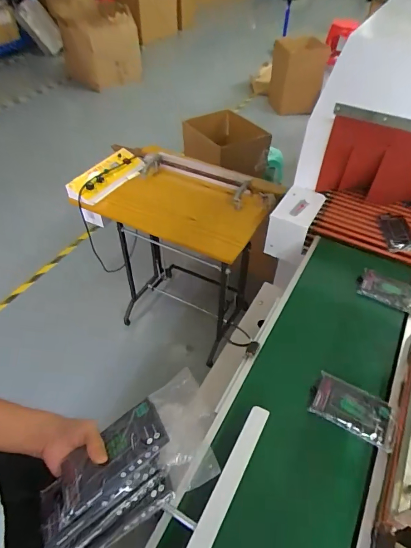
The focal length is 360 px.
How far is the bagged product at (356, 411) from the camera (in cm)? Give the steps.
Edges: (311, 389), (393, 430)
Real span ≈ 17.8 cm
Span in the image = sqrt((393 - 311)^2 + (430 - 389)^2) = 92 px
Depth = focal length * real span / span in the image = 360 * 17.8 / 92 = 69.7 cm
